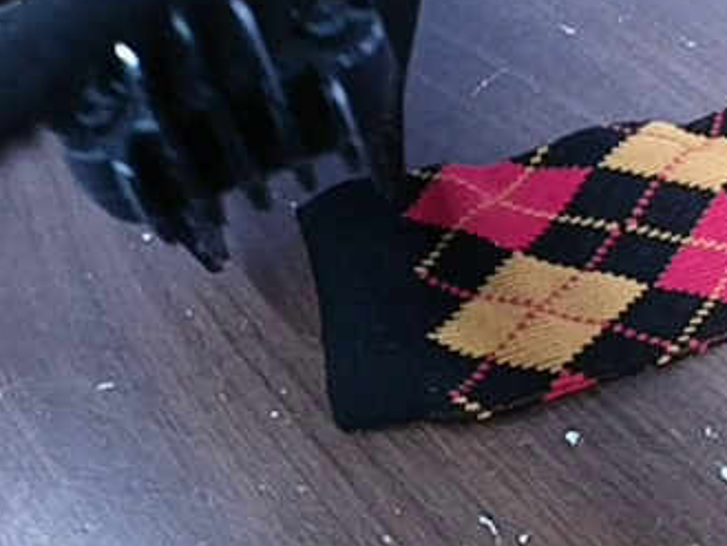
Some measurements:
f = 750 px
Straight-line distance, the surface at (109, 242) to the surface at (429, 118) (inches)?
Just about 4.3 in.
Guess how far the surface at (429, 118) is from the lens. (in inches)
I'd say 9.5 in.
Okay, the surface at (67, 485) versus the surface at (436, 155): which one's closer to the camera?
The surface at (67, 485) is closer.
